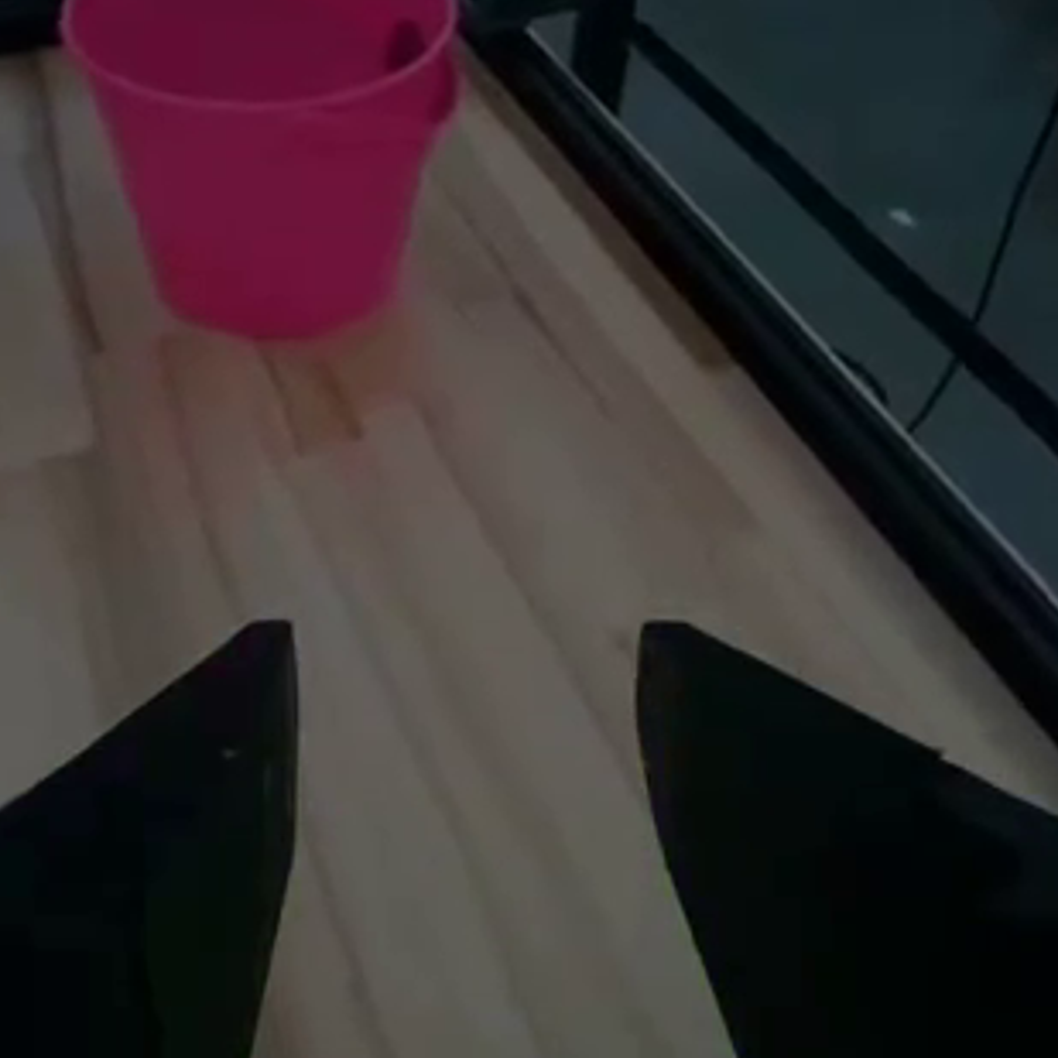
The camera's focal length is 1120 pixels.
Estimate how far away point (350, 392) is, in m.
0.44
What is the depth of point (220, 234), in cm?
41.1
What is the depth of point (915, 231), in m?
1.90
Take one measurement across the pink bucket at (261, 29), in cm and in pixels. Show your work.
Real size ≈ 12.8 cm
Opposite edges: (122, 179), (451, 53)
Apparent size = √((451 − 122)² + (179 − 53)²) = 352 px
